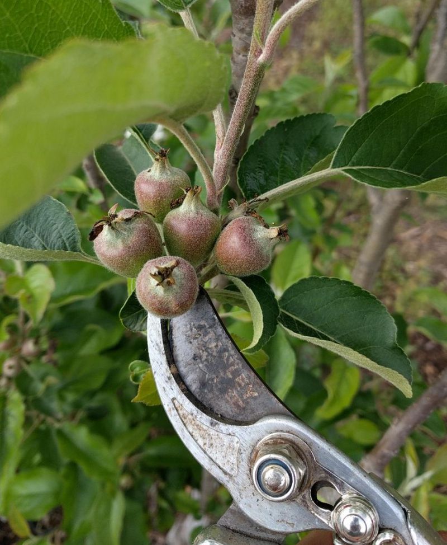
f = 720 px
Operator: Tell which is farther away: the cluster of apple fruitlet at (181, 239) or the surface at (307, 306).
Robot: surface at (307, 306)
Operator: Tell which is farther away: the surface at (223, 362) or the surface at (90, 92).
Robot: surface at (223, 362)
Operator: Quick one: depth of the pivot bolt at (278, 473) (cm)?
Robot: 22.1
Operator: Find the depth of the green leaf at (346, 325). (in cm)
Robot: 23.9
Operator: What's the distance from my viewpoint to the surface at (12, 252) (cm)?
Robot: 22.0
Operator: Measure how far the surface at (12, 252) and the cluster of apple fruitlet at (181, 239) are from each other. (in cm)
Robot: 5.3
